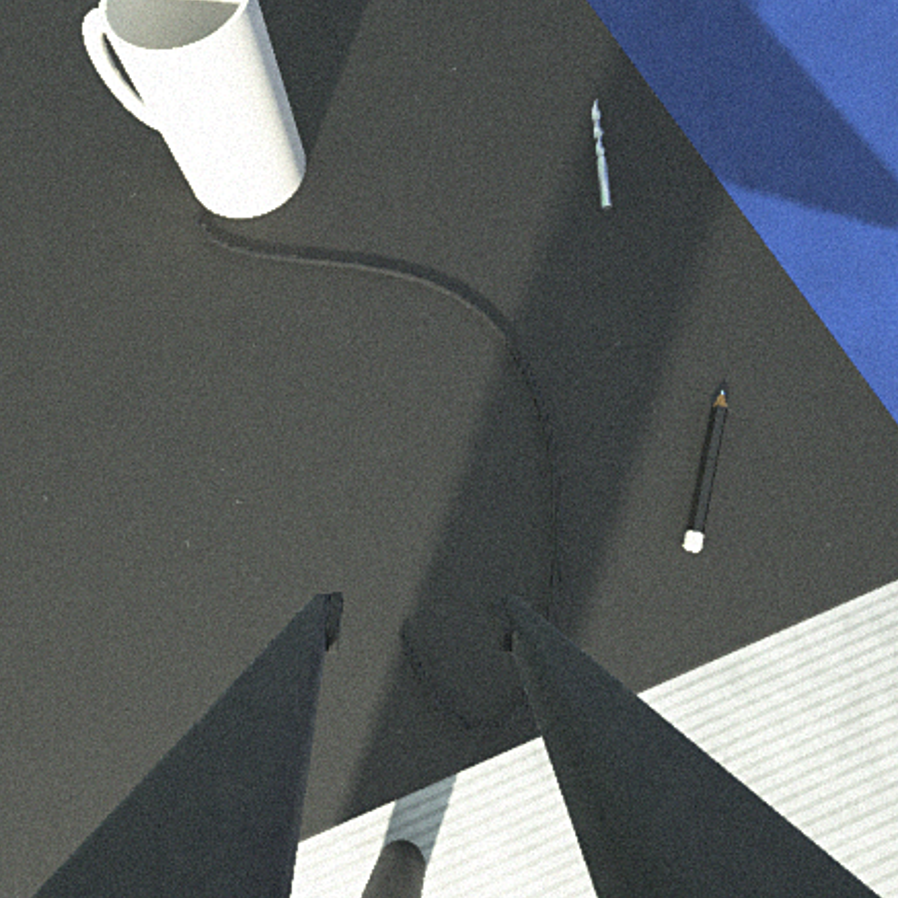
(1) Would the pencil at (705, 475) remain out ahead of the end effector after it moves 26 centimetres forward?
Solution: no
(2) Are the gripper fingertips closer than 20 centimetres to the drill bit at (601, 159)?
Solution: no
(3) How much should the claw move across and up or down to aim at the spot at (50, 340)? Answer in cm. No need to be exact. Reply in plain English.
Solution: Adjust 21 centimetres to the left and 4 centimetres up.
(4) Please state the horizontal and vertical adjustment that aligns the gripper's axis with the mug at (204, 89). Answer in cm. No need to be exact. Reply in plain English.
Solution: Go 9 centimetres to the left and 16 centimetres up.
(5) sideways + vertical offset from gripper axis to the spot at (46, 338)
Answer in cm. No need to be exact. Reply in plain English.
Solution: The move is 21 centimetres to the left and 4 centimetres up.
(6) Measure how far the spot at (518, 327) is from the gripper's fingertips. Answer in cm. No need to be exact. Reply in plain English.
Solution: Around 25 centimetres to the spot at (518, 327).
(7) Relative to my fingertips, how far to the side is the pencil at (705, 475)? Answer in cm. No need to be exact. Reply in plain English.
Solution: From here, 15 centimetres to the right.
